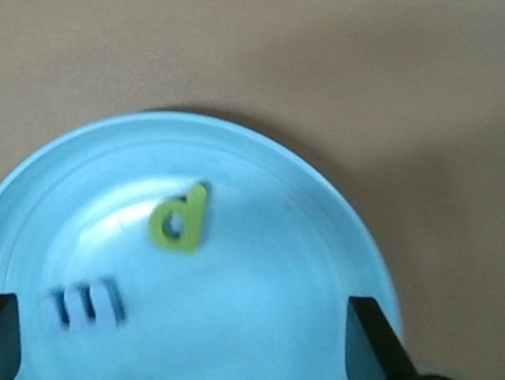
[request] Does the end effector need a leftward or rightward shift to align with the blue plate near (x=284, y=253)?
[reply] I'd say right.
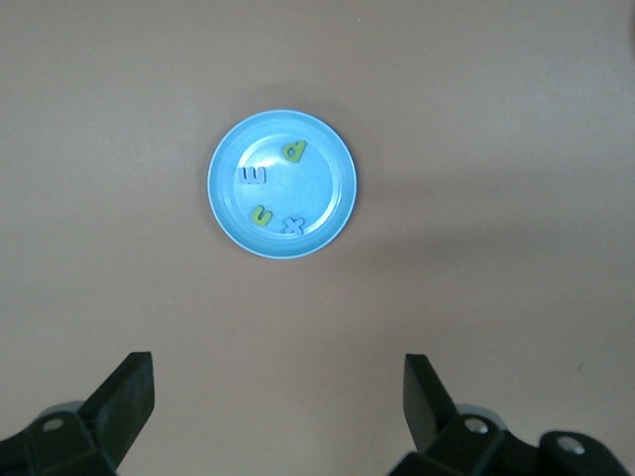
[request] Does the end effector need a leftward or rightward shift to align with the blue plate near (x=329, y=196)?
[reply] I'd say right.
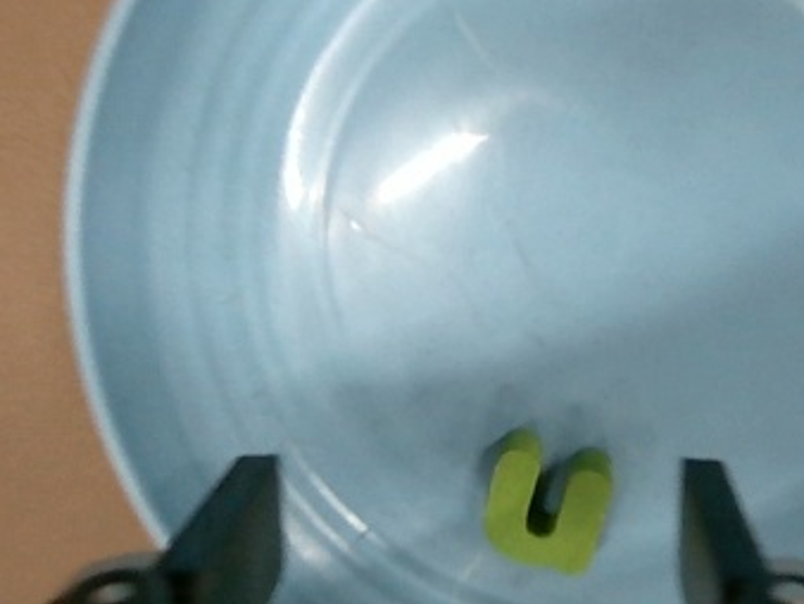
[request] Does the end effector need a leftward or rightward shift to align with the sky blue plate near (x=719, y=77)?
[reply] I'd say right.
